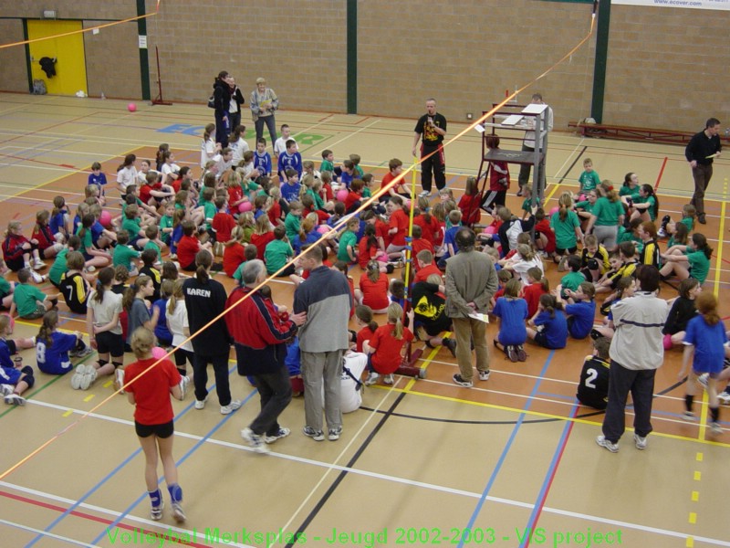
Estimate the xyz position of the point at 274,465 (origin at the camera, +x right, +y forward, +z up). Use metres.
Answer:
(-0.82, 7.29, -1.72)

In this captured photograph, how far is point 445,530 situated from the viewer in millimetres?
6484

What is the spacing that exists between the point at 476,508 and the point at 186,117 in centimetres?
1772

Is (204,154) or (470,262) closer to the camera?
(470,262)

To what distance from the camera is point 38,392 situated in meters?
8.59

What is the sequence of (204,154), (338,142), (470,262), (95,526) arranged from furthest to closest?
1. (338,142)
2. (204,154)
3. (470,262)
4. (95,526)

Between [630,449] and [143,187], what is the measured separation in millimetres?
9452

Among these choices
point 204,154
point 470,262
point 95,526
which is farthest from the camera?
point 204,154

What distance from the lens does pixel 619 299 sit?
981 cm

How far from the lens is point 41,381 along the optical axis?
8828 mm

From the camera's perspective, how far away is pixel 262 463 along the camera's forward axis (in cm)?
733

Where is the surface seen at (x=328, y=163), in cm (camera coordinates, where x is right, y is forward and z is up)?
(-65, 1465, 201)

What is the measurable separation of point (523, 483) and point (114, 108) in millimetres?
19664

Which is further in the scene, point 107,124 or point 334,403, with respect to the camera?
point 107,124

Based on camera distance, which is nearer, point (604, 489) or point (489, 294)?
point (604, 489)

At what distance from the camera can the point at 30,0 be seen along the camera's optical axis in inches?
966

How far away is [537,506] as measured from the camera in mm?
6750

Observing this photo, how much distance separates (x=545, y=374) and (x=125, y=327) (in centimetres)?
466

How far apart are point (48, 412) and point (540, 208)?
7163 mm

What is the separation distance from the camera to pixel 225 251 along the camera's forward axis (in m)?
11.5

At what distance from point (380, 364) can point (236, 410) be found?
5.09ft

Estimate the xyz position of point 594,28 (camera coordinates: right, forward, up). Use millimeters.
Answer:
(5497, 19359, 5868)

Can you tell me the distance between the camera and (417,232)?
10.4 meters
